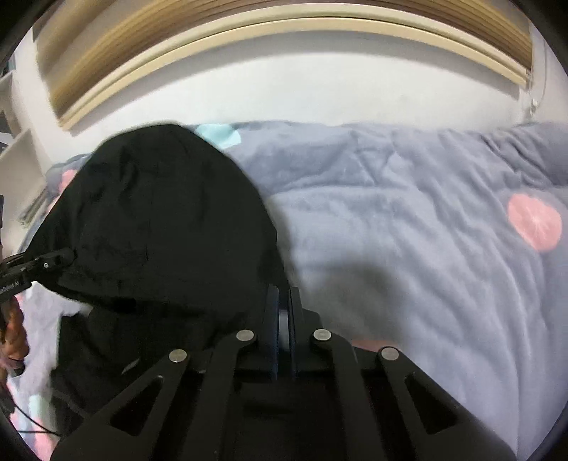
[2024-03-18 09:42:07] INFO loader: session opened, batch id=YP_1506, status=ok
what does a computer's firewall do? filters network traffic to block unwanted connections
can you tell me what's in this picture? a black garment is held up over a bed with a grey-blue cover with pink spots, with dark gripper fingers in front and part of another robot gripper at the left edge.
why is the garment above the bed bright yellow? it's not yellow, the garment is black.
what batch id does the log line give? YP_1506
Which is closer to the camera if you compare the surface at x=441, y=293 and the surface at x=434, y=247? the surface at x=441, y=293
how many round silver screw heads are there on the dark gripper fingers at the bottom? there are four of them.
